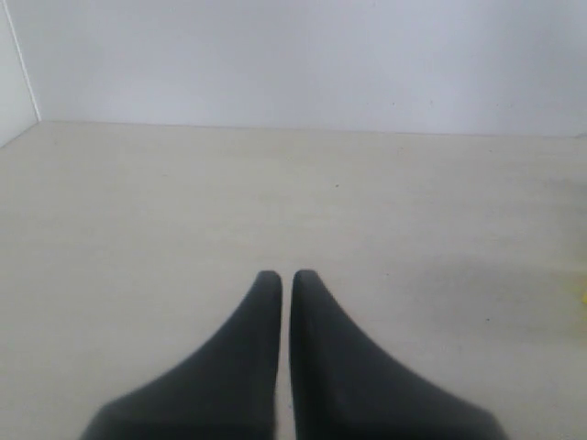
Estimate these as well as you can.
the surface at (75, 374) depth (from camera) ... 0.32 m
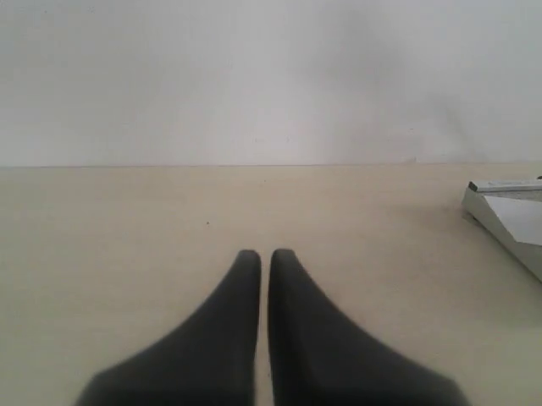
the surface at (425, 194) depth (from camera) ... 0.67 m
